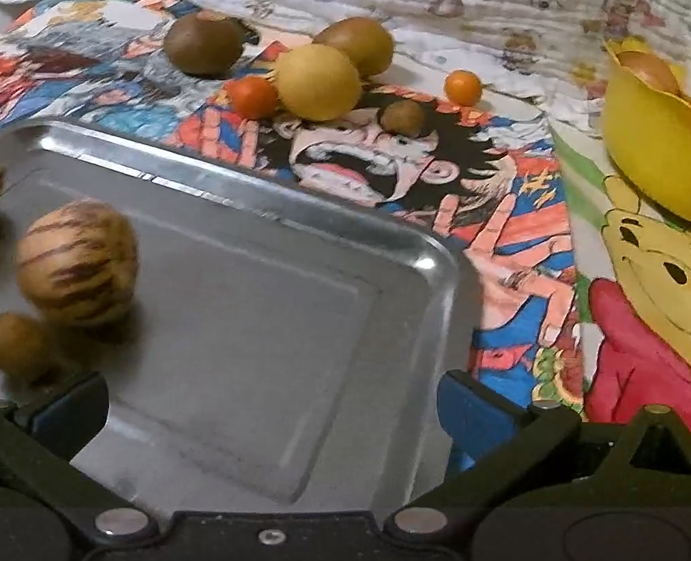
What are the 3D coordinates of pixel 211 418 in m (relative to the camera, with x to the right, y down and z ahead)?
(-0.050, 0.053, 0.185)

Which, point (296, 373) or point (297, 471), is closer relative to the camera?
point (297, 471)

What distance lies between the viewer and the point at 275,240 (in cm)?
26.2

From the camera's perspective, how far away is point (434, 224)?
0.30 meters

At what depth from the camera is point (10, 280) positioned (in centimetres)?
20.6

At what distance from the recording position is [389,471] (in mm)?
178

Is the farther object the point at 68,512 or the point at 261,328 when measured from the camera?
the point at 261,328

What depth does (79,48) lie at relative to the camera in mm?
385

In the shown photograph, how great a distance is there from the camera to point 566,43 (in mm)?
445

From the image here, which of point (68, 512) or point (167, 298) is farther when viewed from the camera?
point (167, 298)

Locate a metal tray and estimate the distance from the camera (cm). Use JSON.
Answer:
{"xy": [267, 327], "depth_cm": 22.2}

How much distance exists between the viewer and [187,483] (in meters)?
0.16

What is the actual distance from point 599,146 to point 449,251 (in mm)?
295

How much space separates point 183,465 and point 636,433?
0.15 meters

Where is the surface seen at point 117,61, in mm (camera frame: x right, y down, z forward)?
(-194, -191, 382)

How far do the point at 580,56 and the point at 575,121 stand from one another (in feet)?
0.24

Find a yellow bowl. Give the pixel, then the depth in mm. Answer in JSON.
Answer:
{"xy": [677, 163], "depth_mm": 335}

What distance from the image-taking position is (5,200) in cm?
24.2
